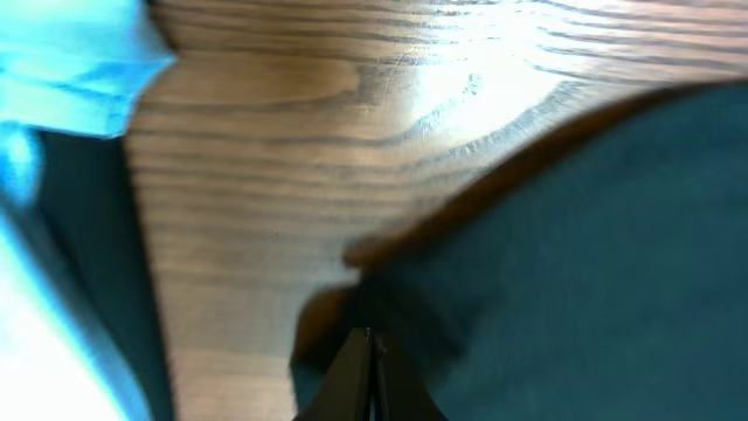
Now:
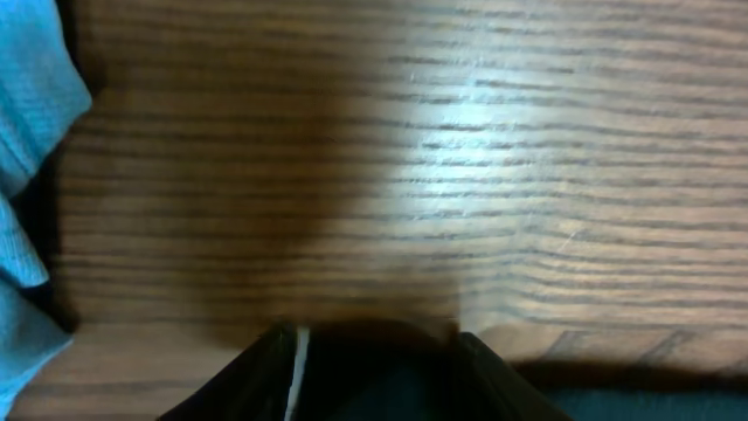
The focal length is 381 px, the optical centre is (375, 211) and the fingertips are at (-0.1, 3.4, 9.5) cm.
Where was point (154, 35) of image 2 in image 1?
out of view
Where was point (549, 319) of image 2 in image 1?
[551, 69]
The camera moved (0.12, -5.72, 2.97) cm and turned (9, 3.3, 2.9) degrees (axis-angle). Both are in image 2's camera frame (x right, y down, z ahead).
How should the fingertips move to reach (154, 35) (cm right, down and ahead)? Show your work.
Same point in image 1: out of view, so can't triangulate
Estimated depth ≈ 8.0 cm
Right of the camera = (x − centre x) × depth / focal length = (154 − 375) × 8.0 / 381 = -4.6 cm
Down from the camera = (y − centre y) × depth / focal length = (35 − 211) × 8.0 / 381 = -3.7 cm
Offset = (right, down, depth) − fingertips = (-4.6, -3.7, 8.0) − (-0.1, 3.4, 9.5) = (-4.5, -7.1, -1.5) cm
Would the fingertips close on that exact spot? no
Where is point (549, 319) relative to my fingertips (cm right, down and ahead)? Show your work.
Same point in image 1: (551, 69)
Lens distortion: small
Corrected for the turn = (551, 69) rotated by (-9, -3.3, -2.9) degrees = (512, 129)
Shift in y = 129 − 319 = -190 px
Pixels from centre = 129 − 211 = -82 px
Depth = (focal length × move down − pixels from centre × move ahead) / shift = (381 × (-5.72) − (-82) × 2.97) / (-190) = (-2179.32 − (-243.54)) / (-190) = -1935.78 / (-190) = 10.2 cm
Right of the camera = (x − centre x) × depth / focal length = (549 − 375) × 10.2 / 381 = 4.7 cm
Down from the camera = (y − centre y) × depth / focal length = (319 − 211) × 10.2 / 381 = 2.9 cm
Offset = (right, down, depth) − fingertips = (4.7, 2.9, 10.2) − (-0.1, 3.4, 9.5) = (4.8, -0.5, 0.7) cm
Would the fingertips close on that exact spot? maybe
